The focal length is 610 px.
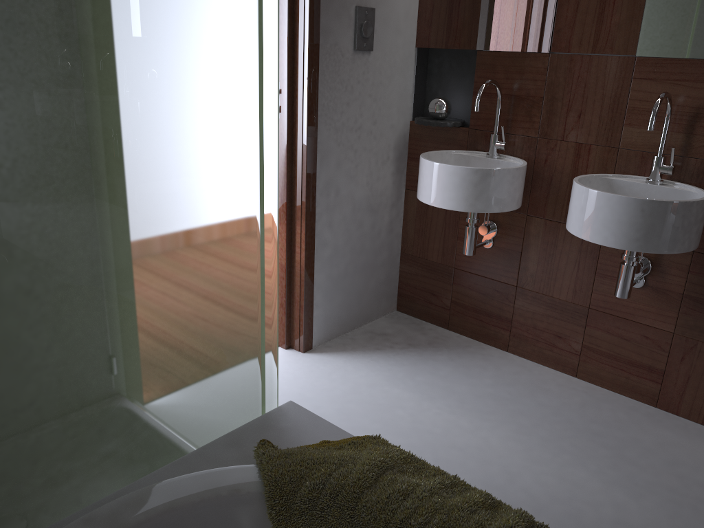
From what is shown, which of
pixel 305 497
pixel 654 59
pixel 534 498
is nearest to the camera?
pixel 305 497

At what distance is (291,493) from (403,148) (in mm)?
2005

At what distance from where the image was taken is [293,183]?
244 cm

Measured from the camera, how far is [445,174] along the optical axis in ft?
7.40

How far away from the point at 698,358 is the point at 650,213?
71cm

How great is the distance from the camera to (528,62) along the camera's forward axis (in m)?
2.38

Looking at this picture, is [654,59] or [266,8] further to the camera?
[654,59]

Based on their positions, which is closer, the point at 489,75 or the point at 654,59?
the point at 654,59

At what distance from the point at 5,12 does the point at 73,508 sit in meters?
0.83

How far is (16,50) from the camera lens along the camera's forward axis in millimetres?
847

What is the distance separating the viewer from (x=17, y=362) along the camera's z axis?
0.96m

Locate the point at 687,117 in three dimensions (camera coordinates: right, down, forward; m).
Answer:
(1.13, -0.49, 2.06)

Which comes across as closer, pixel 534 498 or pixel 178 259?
pixel 178 259

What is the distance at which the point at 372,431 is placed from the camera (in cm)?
213

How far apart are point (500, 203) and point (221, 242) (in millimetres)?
1347

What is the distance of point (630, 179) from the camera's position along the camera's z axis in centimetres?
217

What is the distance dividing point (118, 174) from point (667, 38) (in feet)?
6.15

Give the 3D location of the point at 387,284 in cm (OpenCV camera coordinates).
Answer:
(17, 10, 300)

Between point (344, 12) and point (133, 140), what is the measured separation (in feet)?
5.09

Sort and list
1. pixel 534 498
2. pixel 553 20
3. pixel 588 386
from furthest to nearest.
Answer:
pixel 588 386 > pixel 553 20 > pixel 534 498

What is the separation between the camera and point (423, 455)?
2.01m

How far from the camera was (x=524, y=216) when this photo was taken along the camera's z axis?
2.53m

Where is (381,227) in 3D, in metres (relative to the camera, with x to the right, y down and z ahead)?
(0.14, -0.17, 2.85)
